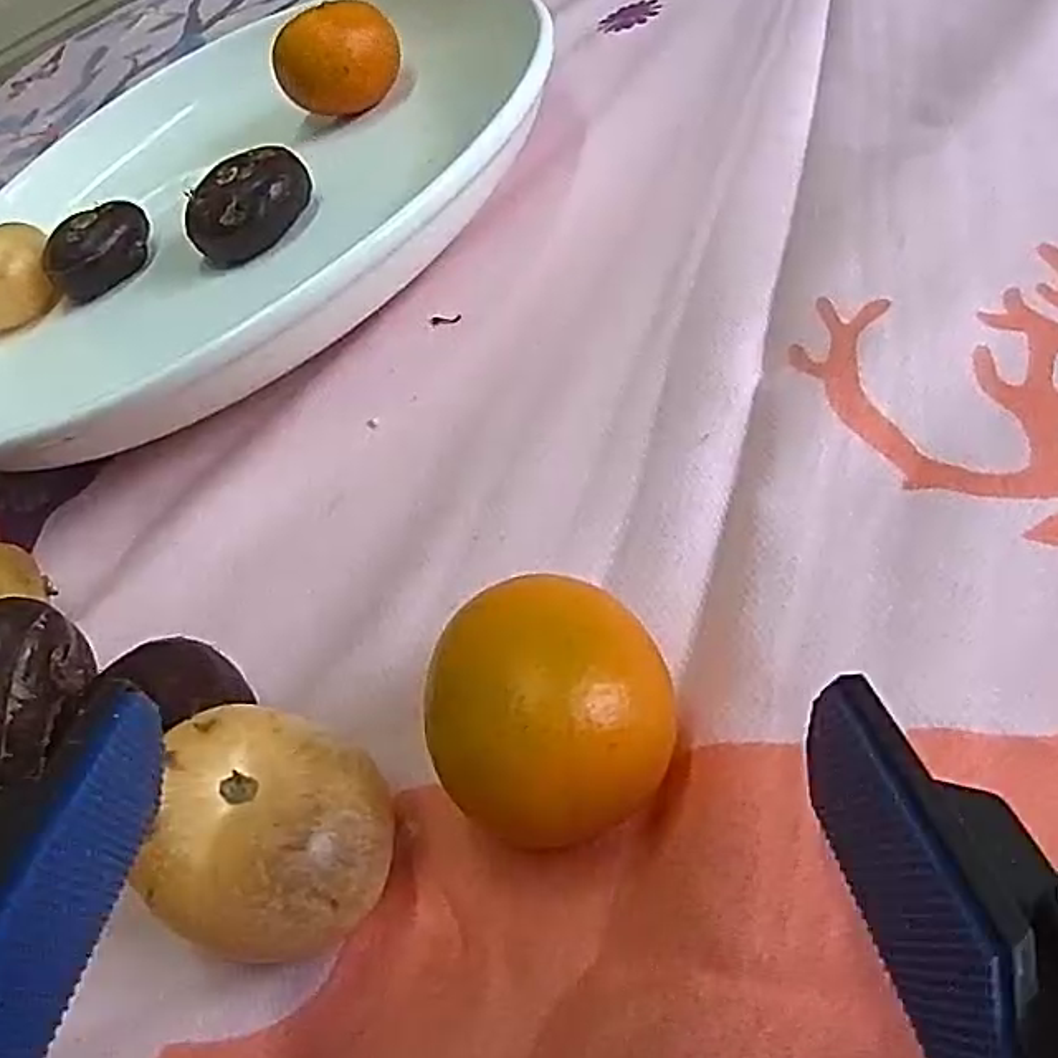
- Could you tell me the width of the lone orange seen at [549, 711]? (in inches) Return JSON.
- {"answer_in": 1.4}
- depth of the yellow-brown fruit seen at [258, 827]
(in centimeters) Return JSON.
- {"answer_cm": 13.3}
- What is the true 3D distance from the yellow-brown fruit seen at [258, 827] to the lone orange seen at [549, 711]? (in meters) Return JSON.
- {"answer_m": 0.044}
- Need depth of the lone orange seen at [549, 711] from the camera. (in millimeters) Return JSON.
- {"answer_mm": 131}
